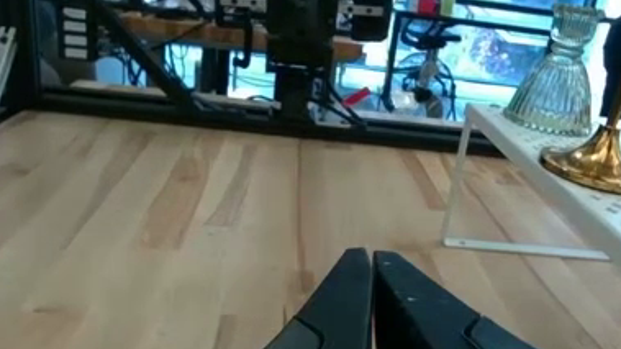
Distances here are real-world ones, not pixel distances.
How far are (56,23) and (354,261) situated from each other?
2.526ft

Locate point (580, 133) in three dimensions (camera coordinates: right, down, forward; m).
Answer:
(0.209, -0.032, 0.402)

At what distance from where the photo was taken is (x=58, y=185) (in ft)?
1.76

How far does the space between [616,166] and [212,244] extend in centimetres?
31.4

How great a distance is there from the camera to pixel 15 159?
0.58 meters

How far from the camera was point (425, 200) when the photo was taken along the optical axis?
23.67 inches

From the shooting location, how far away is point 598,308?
42.7 centimetres

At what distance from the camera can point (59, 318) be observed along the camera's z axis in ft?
1.16

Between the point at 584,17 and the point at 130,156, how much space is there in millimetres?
487

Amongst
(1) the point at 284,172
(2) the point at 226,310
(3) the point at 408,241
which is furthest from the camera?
(1) the point at 284,172

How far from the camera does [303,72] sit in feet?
2.42

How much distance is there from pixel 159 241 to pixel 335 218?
0.562 feet

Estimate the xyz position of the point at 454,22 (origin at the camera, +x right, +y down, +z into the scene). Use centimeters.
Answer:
(100.5, -105.8, 367.3)

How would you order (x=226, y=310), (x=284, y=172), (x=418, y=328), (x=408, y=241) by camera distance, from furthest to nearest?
(x=284, y=172) > (x=408, y=241) > (x=226, y=310) > (x=418, y=328)

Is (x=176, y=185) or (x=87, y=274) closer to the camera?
(x=87, y=274)

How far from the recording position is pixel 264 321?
372 millimetres

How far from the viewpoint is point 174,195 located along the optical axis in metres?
0.54

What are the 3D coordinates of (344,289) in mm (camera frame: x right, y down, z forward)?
(6, 18, 85)

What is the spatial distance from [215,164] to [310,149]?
0.473 feet

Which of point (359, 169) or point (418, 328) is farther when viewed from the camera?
point (359, 169)

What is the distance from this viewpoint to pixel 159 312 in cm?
37.0

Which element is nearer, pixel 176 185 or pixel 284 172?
pixel 176 185

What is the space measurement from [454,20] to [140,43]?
332.8 centimetres
